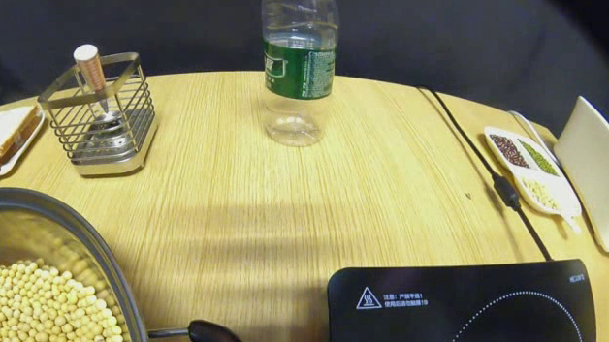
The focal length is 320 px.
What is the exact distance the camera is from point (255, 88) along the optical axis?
0.42 metres

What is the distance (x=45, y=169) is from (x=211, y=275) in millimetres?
240

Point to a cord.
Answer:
(498, 180)

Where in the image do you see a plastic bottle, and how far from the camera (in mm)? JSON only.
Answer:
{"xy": [297, 43], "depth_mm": 239}

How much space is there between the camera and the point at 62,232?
0.13m

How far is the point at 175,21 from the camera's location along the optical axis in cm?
44.0

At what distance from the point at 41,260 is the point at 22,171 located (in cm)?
17.9

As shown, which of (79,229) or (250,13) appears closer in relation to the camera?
(79,229)

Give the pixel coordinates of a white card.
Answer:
[605, 173]

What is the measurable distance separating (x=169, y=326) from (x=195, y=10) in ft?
1.66

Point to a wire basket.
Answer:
(101,120)

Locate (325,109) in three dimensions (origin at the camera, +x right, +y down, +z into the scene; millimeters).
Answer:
(23, -66, 295)

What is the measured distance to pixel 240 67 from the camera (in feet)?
1.74

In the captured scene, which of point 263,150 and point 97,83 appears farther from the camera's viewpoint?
point 263,150

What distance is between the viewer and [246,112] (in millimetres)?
363

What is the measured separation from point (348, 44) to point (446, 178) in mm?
321

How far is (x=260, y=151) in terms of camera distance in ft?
1.01

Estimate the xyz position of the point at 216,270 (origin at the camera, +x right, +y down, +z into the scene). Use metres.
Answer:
(-0.057, 0.076, 0.190)

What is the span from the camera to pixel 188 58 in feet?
1.64

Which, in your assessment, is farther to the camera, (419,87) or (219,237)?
(419,87)

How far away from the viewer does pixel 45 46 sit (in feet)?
1.35
